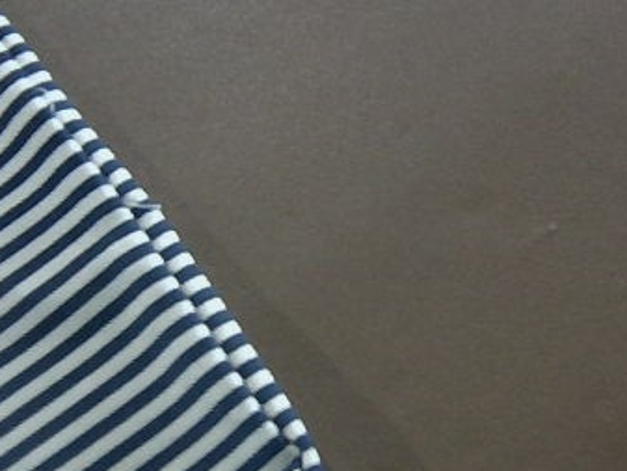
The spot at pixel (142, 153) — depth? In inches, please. around 7.9in
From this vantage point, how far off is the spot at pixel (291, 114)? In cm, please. around 19.7cm
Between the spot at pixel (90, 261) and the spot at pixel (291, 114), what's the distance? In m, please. around 0.055m
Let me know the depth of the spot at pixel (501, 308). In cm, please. around 18.0cm
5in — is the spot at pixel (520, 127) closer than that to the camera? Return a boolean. false
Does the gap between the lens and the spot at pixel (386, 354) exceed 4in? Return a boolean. true
